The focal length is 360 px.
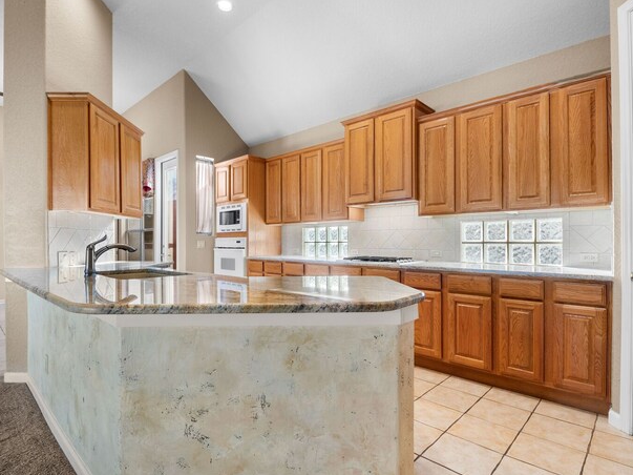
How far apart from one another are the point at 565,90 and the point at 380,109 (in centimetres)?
174

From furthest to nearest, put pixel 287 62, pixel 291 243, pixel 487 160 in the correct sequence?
pixel 291 243
pixel 287 62
pixel 487 160

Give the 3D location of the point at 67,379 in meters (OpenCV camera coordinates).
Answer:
(-1.20, 0.69, 1.71)

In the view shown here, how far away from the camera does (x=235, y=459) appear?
117 cm

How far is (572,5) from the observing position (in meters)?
2.78

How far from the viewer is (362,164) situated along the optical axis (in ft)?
13.0

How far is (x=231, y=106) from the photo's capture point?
5.47 metres

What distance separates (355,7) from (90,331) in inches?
140

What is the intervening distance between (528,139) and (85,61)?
3.89 m

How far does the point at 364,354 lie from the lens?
1.18 m

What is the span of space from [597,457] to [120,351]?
7.67ft

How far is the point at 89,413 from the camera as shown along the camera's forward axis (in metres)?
1.44

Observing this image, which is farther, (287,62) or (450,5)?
(287,62)

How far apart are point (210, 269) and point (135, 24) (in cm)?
329

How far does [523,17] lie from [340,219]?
250cm

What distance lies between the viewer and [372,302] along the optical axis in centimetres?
112

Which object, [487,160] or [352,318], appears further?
[487,160]

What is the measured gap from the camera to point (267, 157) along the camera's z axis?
223 inches

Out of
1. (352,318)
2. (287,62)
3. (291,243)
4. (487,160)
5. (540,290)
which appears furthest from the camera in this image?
(291,243)

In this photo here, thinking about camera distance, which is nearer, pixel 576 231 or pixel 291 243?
pixel 576 231

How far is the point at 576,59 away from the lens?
2995 millimetres

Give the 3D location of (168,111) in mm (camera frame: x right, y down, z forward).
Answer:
(-2302, -1946, 5583)

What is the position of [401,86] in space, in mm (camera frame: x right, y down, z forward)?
(930, -1647, 3981)
